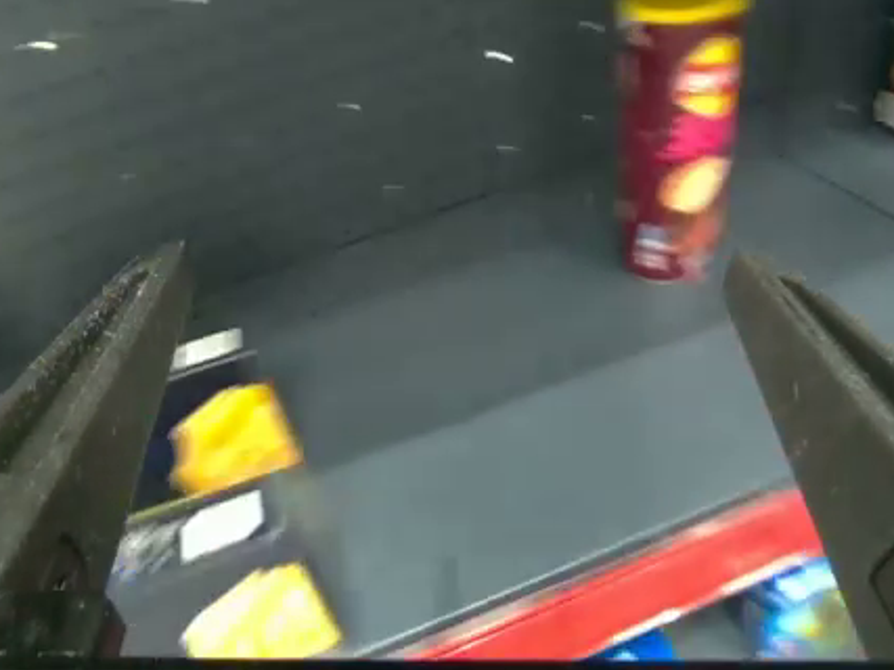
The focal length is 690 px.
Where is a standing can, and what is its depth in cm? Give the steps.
Pixel: (687, 120)
Endpoints: (620, 125), (735, 125)
Apparent size = 735 - 620 = 115 px
Real size: about 7.5 cm
Depth = focal length * real size / apparent size = 690 * 7.5 / 115 = 45.0 cm
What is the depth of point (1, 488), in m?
0.072
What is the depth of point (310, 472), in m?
0.459
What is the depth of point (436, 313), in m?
0.554
